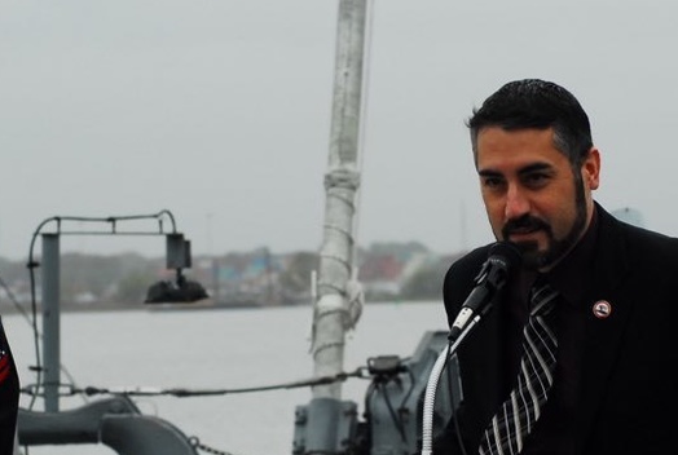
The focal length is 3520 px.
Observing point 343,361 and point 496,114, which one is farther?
point 343,361

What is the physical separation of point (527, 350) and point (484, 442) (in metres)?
0.17

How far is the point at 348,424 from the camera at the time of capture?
62.8 ft

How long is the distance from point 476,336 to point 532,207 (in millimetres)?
432

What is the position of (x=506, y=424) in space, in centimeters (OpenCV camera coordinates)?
(27, 32, 571)

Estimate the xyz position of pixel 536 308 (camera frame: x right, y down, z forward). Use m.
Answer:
(0.32, 0.13, 5.77)

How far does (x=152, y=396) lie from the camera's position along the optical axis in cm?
2050

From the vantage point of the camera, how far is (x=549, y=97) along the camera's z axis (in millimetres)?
5546

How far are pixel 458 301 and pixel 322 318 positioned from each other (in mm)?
12952

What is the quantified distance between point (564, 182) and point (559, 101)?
0.42 ft

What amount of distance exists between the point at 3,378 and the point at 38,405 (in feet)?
94.3

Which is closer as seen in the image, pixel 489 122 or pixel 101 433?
pixel 489 122

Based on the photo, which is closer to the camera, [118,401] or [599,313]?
[599,313]

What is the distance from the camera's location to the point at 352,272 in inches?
757

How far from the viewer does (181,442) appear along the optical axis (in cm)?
1826

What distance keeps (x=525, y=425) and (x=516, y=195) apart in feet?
1.39

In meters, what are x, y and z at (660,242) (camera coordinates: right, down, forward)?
(0.53, 0.02, 5.84)

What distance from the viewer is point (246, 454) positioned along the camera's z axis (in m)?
59.6

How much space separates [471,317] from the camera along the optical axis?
5410 millimetres

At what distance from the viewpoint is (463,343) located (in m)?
5.80

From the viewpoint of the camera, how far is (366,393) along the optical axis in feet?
62.9
